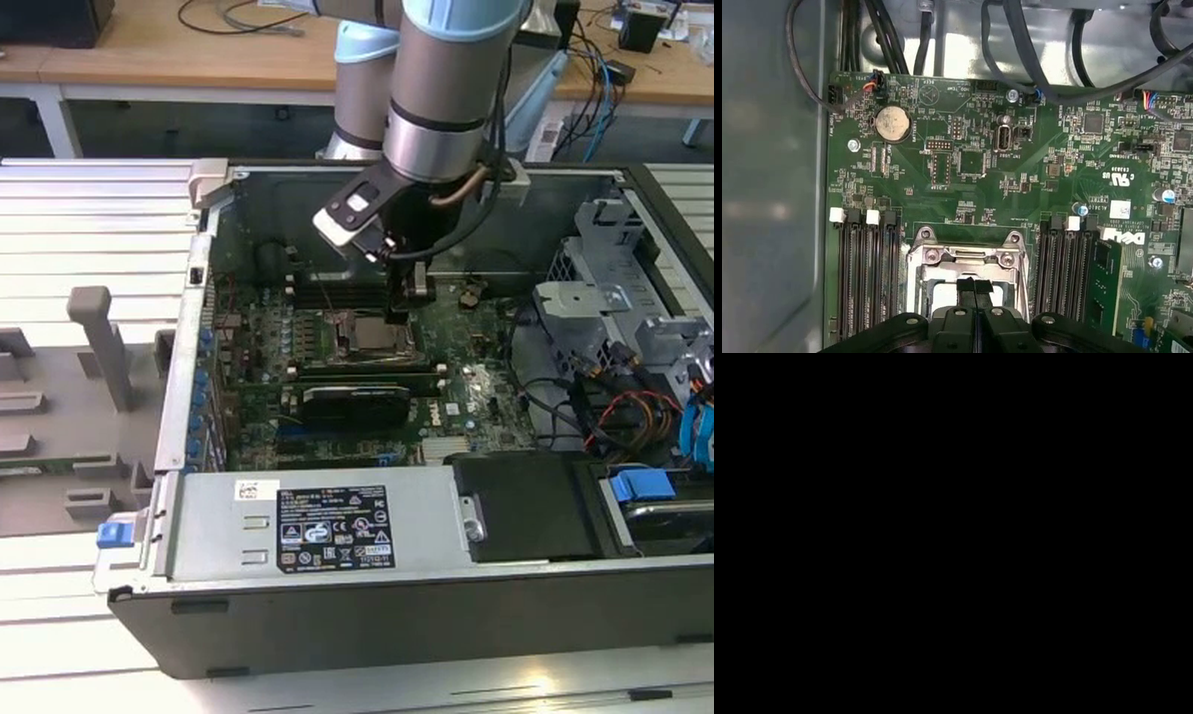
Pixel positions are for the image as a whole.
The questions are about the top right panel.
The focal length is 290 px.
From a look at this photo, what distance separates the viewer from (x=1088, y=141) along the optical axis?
0.600ft

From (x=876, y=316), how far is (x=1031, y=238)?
11.2 cm

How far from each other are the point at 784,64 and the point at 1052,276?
190 mm

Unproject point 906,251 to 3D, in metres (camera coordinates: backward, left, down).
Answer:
(-0.184, 0.032, 0.045)

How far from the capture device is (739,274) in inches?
4.42

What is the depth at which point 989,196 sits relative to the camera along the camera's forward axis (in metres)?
0.184

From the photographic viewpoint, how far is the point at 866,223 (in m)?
0.177

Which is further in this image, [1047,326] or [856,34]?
[856,34]

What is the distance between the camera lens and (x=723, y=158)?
0.102m

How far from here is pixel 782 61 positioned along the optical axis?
0.132 m

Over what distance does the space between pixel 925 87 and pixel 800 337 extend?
0.535 ft

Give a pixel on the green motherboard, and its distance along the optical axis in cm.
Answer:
(1016, 184), 18.4 cm

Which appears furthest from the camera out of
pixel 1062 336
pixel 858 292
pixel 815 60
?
pixel 858 292

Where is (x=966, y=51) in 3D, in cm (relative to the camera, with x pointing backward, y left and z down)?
(-19.1, -0.6, -8.5)

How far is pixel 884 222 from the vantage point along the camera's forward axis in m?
0.164

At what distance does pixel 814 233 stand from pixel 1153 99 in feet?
0.693

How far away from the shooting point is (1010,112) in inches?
7.10

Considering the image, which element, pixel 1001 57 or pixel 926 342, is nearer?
pixel 926 342
